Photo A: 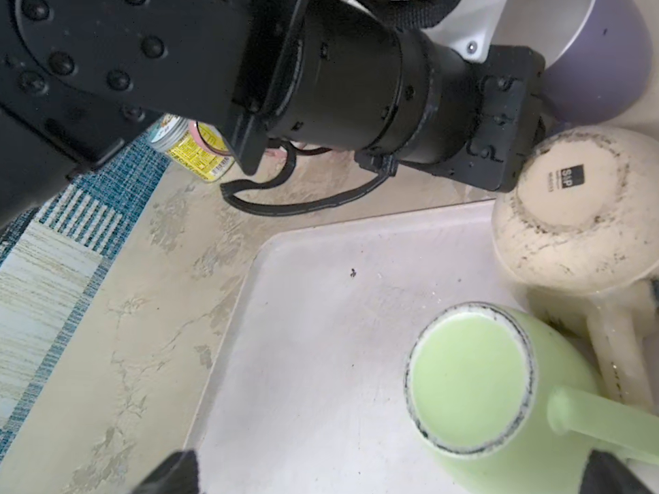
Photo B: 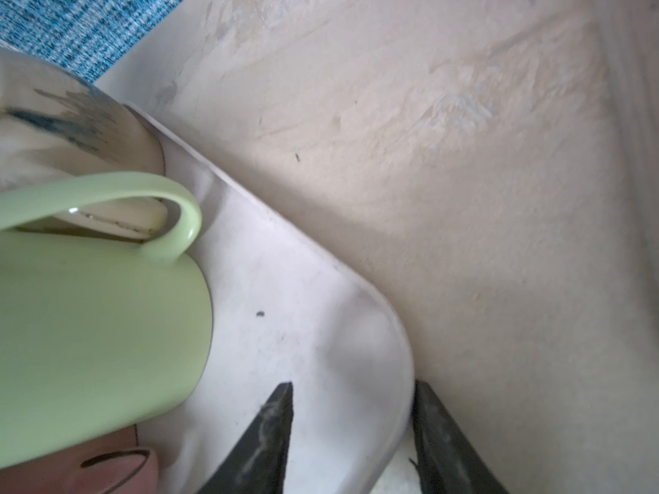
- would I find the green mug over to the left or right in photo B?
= left
